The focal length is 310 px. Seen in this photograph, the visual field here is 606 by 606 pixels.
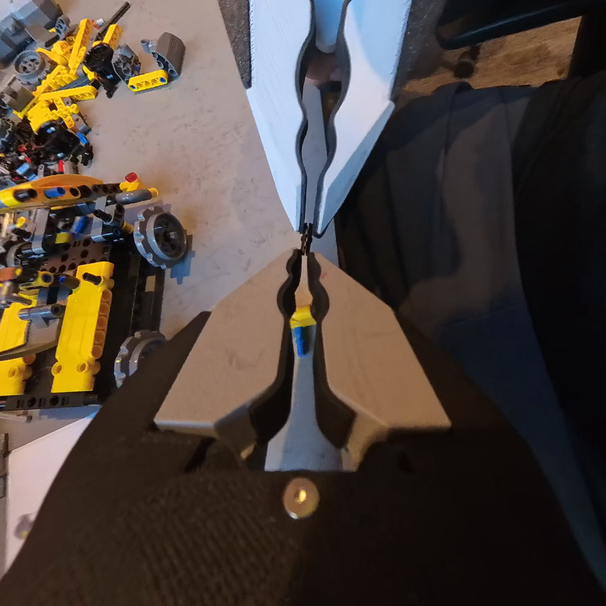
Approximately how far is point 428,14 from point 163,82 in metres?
0.25

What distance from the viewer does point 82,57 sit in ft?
0.99

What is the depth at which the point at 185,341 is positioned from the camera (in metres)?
0.09

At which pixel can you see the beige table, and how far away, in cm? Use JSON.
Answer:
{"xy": [184, 131], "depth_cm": 24.6}

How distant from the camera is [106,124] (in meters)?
0.28

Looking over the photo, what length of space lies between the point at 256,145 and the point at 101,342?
16.7 cm

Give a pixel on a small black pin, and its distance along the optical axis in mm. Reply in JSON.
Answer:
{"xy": [307, 239], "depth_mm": 148}

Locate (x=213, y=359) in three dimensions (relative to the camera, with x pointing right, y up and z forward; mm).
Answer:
(-23, -14, 81)

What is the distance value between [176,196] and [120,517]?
0.740 ft

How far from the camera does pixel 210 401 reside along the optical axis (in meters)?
0.07

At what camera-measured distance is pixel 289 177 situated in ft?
0.44

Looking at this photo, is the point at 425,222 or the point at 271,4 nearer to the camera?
the point at 271,4

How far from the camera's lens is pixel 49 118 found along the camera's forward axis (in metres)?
0.28

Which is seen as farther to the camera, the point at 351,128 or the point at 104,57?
the point at 104,57

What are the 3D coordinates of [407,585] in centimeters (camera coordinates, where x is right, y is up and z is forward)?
(1.4, -3.8, 4.4)

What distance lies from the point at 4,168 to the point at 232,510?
39.5cm

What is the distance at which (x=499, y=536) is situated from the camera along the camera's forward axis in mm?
48

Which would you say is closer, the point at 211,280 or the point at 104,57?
the point at 211,280

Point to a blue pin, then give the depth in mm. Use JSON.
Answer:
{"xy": [301, 343], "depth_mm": 171}

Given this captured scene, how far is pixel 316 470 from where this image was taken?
161mm
